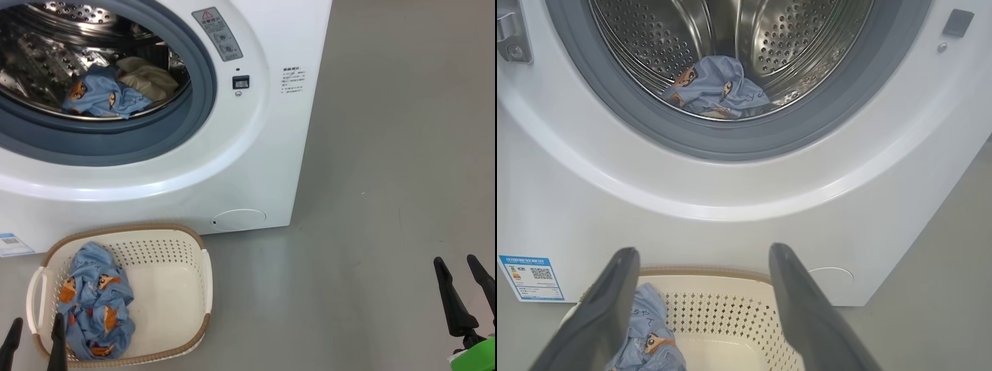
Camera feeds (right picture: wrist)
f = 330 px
- Which is further into the scene, the surface at 990,81 or the surface at 541,27?
= surface at 990,81
- How far away from the viewer does the surface at 573,99 sit? In inches, please. Just the number.
= 10.8
- From where the camera stands, is the surface at 534,66 or the surface at 701,351 closer?
= surface at 534,66
- What is the distance between the camera and the surface at 650,342? In inches, please. Just the number.
= 15.0
- Let me know the depth of the surface at 695,225. In inches, please. Just the number.
= 14.5
- If I drew a straight line from the surface at 650,342 to the surface at 541,27, how long would it be? In inches, please. Just the number.
= 13.6
- how far between the surface at 701,351 and the surface at 573,99
In inches, please. Just the number.
= 13.5
- Now find how far the surface at 990,81 is from the surface at 534,66. In inches, please. Just the number.
= 15.3
